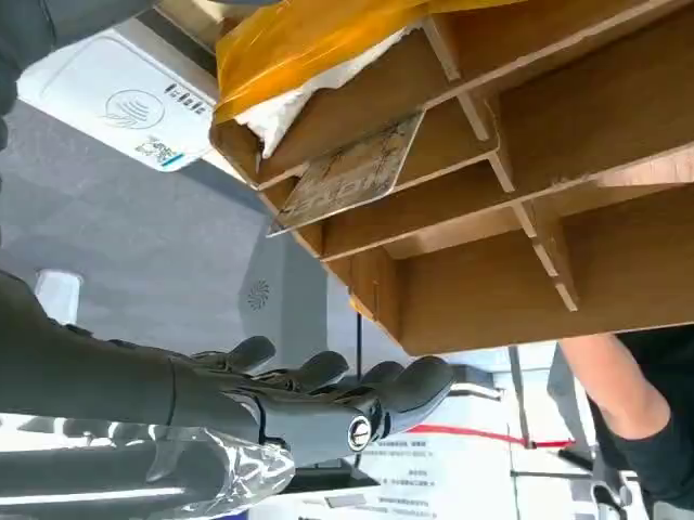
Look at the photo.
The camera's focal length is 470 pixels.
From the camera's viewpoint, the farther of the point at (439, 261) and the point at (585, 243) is the point at (439, 261).
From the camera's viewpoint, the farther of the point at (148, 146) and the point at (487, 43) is the point at (148, 146).
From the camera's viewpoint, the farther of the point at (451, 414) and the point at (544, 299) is the point at (451, 414).
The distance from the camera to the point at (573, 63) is 19 centimetres.
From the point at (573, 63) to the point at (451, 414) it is 556 centimetres.
